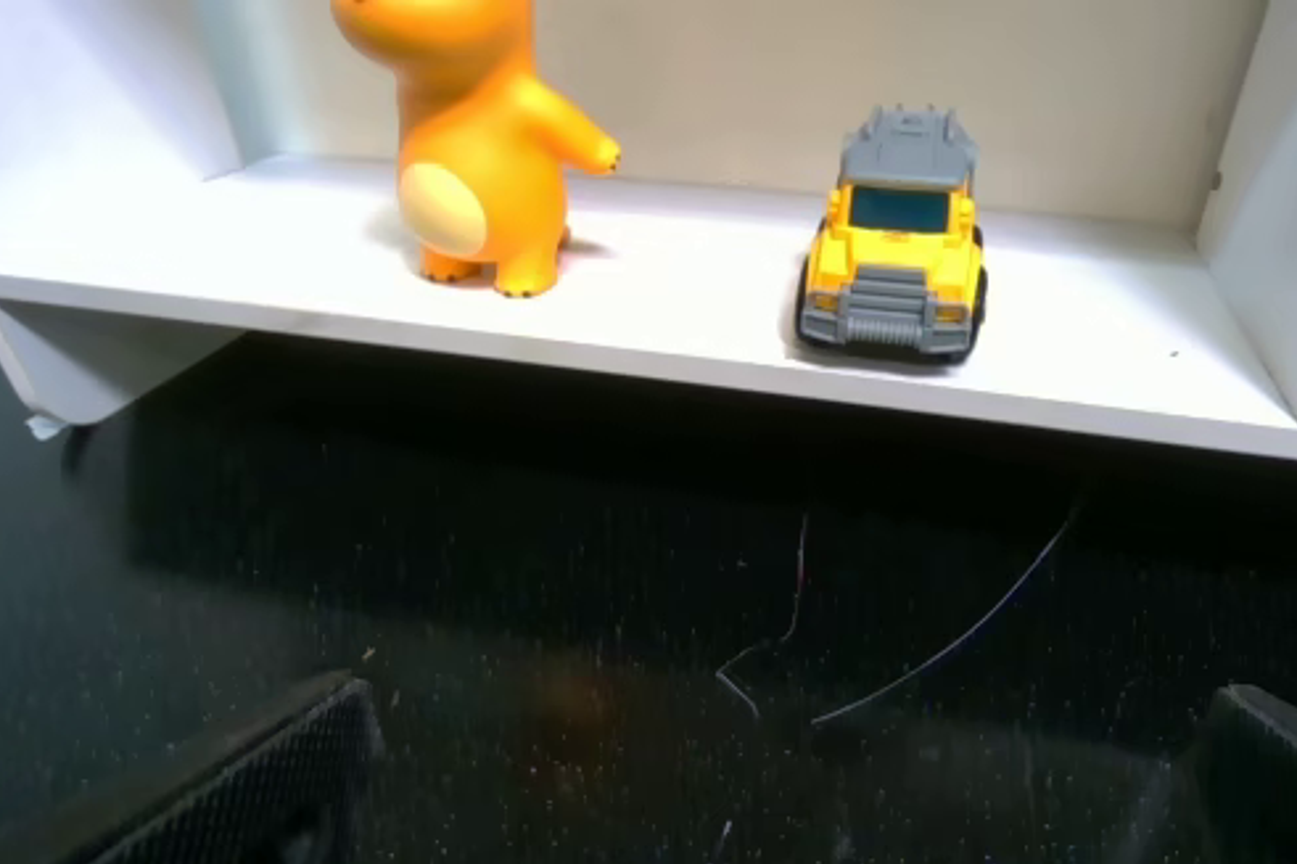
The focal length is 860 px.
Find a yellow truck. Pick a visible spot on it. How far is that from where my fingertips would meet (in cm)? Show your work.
Where the fingertips would meet: at (736, 794), depth ≈ 9.6 cm
Yellow truck: at (894, 239), depth ≈ 26.9 cm
Ahead = object depth − fingertip depth = 26.9 − 9.6 = 17.3 cm
Right of the fingertips ≈ 5.0 cm
Down from the fingertips ≈ -11.1 cm
Distance = √(ahead² + right² + down²) = √(17.3² + 5.0² + (-11.1)²) = 21.2 cm
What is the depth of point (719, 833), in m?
0.253
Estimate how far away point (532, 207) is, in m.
0.323
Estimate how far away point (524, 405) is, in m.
0.451
